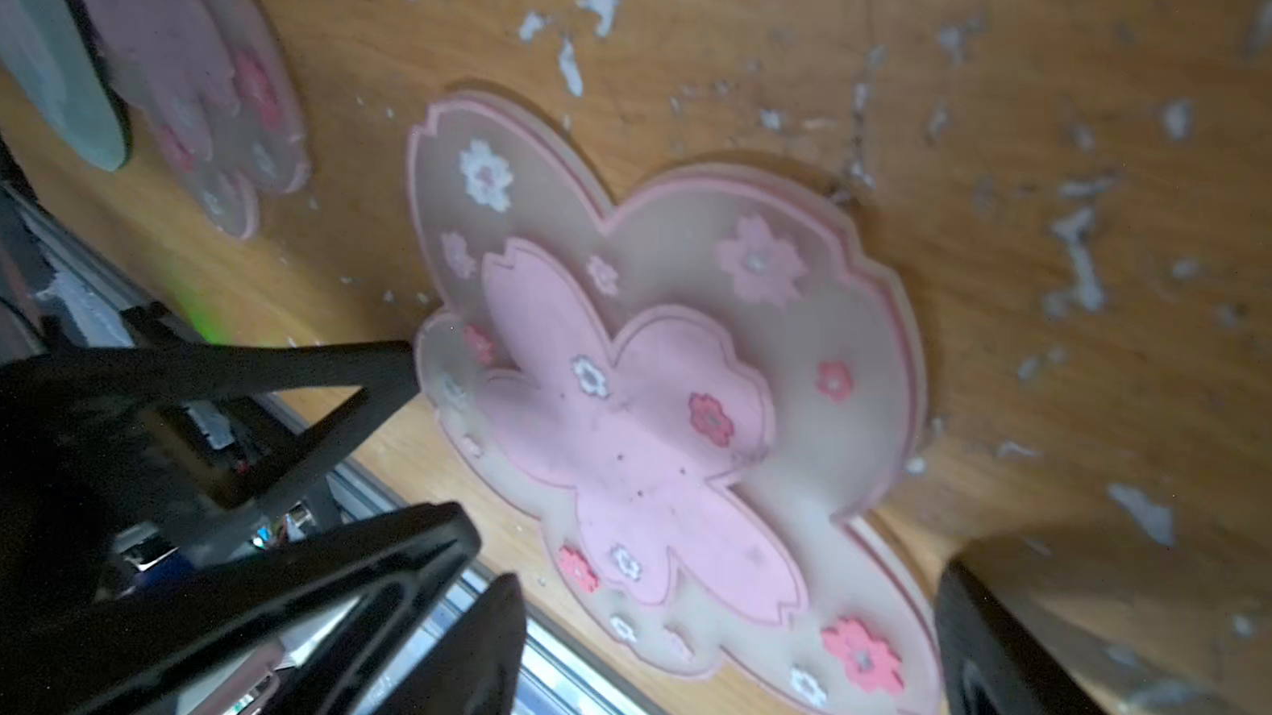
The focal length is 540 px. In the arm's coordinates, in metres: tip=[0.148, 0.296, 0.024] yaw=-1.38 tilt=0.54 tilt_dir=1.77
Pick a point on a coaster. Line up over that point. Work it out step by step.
Coaster: at (671, 416)
Where the gripper would land: (763, 522)
Gap right in the image ~ -0.022 m
Gap up in the image ~ 0.017 m
Image right, in the arm's axes = (cos(yaw), sin(yaw)) = (cos(-1.38), sin(-1.38)) = (0.190, -0.982)
Image up, in the arm's axes = (-sin(yaw), cos(yaw)) = (0.982, 0.190)
Move = gap right * image right + gap up * image up = -0.022 * (0.190, -0.982) + 0.017 * (0.982, 0.190) = (0.013, 0.025) m
Goal = tip + move = (0.148, 0.296) + (0.013, 0.025) = (0.161, 0.321) m
Distance to move = sqrt(0.013**2 + 0.025**2) = 0.028 m
Lined up before the move (within 0.02 m)? 0.028 >= 0.02, so no
